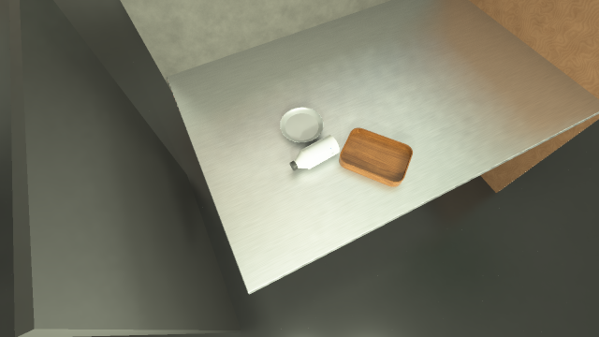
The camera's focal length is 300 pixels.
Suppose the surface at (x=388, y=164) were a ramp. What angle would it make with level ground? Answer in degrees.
0

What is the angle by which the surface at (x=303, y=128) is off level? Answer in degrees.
0

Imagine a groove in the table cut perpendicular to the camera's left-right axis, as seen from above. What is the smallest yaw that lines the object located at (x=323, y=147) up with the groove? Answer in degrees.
60

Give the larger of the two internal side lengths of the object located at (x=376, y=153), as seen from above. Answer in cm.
20.2

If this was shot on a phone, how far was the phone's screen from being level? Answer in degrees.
29

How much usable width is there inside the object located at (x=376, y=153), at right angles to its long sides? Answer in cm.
14.4

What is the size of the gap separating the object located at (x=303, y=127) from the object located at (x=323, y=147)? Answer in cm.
2.7

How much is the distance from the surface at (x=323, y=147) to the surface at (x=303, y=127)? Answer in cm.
14.7

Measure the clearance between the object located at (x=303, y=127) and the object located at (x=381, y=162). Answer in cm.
8.9

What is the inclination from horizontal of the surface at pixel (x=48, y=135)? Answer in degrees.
90

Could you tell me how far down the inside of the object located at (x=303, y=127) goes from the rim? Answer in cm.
1.3

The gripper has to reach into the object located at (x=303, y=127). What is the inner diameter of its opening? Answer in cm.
14.9

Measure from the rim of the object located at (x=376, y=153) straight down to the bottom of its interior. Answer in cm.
2.6

